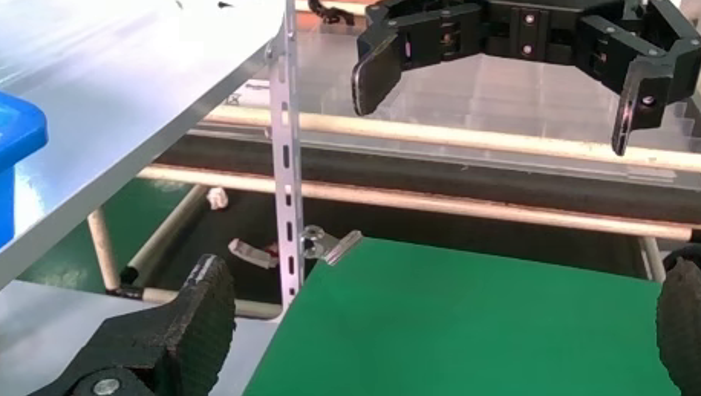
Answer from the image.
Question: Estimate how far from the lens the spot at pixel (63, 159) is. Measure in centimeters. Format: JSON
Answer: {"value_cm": 40.8}

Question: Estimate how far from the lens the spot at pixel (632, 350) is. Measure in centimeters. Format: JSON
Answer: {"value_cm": 65.4}

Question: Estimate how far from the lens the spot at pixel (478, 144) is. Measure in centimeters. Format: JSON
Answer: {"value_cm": 101.1}

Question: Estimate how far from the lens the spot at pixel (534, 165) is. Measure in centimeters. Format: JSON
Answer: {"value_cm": 105.3}

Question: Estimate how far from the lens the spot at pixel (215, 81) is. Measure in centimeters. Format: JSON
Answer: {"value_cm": 51.3}

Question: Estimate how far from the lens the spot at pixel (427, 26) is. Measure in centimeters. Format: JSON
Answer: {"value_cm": 31.0}

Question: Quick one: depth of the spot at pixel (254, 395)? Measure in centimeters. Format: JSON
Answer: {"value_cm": 59.9}

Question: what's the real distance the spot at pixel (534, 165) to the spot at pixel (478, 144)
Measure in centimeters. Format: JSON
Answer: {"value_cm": 11.3}

